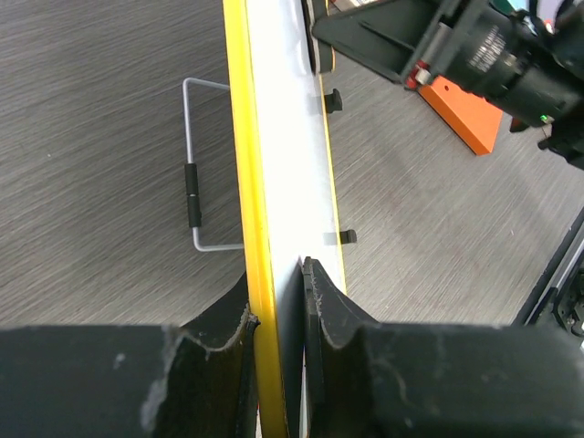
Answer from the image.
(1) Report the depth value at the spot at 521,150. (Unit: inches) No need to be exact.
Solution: That's 24 inches.
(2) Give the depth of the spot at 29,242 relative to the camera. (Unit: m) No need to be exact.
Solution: That's 0.26 meters.
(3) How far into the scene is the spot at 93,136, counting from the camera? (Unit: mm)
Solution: Depth: 286 millimeters.
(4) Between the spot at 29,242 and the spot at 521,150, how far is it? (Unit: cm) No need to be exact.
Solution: The distance is about 69 centimeters.
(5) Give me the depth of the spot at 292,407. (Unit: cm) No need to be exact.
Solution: About 10 centimeters.
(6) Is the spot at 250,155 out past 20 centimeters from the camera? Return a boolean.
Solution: false
